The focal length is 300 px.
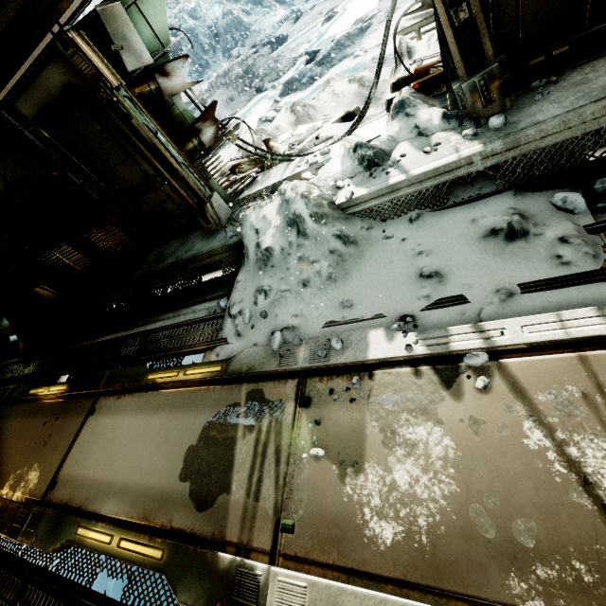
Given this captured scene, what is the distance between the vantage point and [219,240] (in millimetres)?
4684

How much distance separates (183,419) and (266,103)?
48.5ft

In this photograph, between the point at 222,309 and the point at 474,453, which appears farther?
the point at 222,309

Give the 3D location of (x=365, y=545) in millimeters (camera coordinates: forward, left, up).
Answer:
(1973, -404, -1581)

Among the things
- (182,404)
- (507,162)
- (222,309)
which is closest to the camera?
(507,162)

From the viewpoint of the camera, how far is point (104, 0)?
3.47 meters

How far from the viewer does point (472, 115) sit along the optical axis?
3256 millimetres

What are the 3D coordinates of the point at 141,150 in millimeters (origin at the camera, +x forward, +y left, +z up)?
(4434, 2362, 2238)

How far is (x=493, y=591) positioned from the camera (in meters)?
1.59

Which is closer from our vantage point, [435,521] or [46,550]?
[435,521]

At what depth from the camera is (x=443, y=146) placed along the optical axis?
328 cm

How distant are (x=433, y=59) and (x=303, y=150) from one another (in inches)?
103

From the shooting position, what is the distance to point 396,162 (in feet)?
11.6

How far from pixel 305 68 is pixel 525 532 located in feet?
46.8

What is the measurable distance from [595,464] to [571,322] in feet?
2.94

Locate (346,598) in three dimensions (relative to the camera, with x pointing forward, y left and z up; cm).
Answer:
(183, -26, -179)

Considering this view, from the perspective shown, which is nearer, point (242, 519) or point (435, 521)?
point (435, 521)

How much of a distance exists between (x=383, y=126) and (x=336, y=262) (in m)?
2.26

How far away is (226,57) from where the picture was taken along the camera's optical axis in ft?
80.8

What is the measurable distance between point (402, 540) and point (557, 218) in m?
2.77

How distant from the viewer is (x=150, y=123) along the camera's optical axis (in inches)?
157

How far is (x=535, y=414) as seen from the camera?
1.93 metres

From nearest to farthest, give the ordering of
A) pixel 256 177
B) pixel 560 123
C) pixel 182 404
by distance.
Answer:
pixel 560 123
pixel 182 404
pixel 256 177
